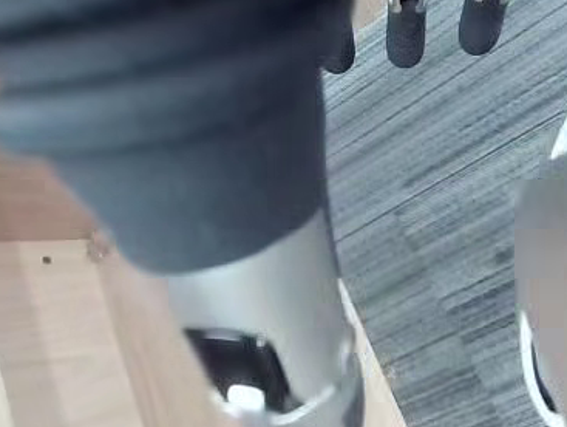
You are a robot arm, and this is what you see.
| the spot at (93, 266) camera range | 790 mm |
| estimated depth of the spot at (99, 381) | 716 mm |
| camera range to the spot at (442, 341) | 596 mm |
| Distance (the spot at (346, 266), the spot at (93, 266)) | 399 mm |
